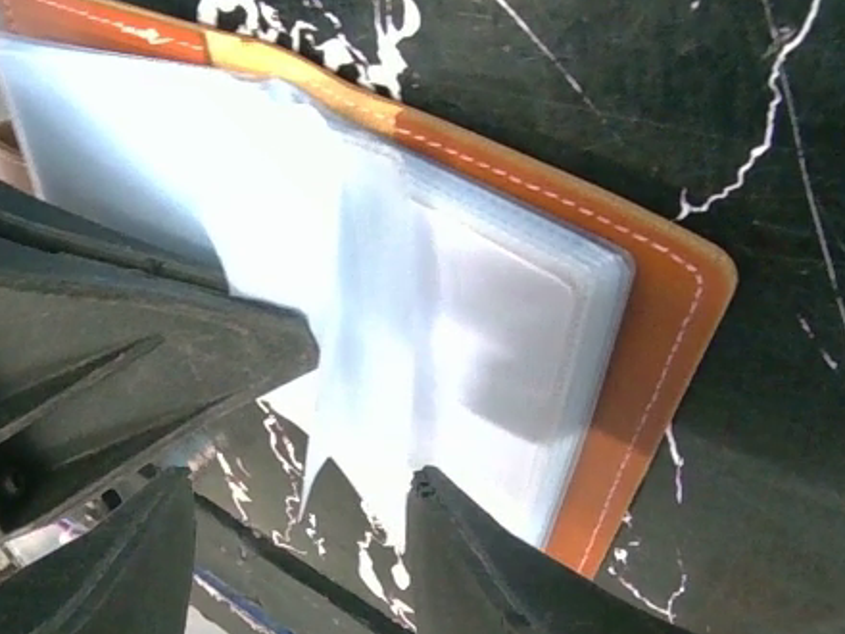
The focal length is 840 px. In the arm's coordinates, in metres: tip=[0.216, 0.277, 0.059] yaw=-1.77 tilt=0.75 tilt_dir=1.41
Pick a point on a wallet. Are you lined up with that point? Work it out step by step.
Wallet: at (671, 275)
Going straight down, the gripper lands at: (425, 358)
Offset right in the image ~ 0.034 m
Offset up in the image ~ 0.044 m
Image right, in the arm's axes = (cos(yaw), sin(yaw)) = (cos(-1.77), sin(-1.77)) = (-0.198, -0.980)
Image up, in the arm's axes = (-sin(yaw), cos(yaw)) = (0.980, -0.198)
Move = offset right * image right + offset up * image up = 0.034 * (-0.198, -0.980) + 0.044 * (0.980, -0.198) = (0.036, -0.042) m
Goal = tip + move = (0.216, 0.277) + (0.036, -0.042) = (0.252, 0.235) m
Distance to move = sqrt(0.036**2 + (-0.042)**2) = 0.055 m
Lined up (within 0.02 m)? 0.055 >= 0.02, so no
